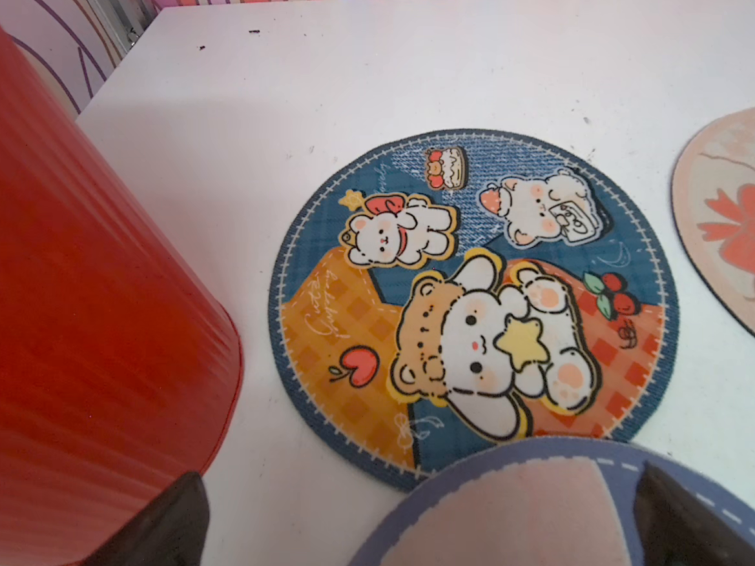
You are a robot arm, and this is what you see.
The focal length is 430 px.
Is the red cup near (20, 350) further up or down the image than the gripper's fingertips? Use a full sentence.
In the image, the red cup near (20, 350) appears further up.

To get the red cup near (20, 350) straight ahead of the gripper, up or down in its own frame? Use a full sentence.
In the end effector's frame, the vertical direction toward the red cup near (20, 350) is up.

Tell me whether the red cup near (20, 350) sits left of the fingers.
Yep

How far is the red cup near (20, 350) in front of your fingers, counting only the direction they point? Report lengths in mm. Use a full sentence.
Along the tool axis, the red cup near (20, 350) sits beyond the tool tip by 8 millimetres.

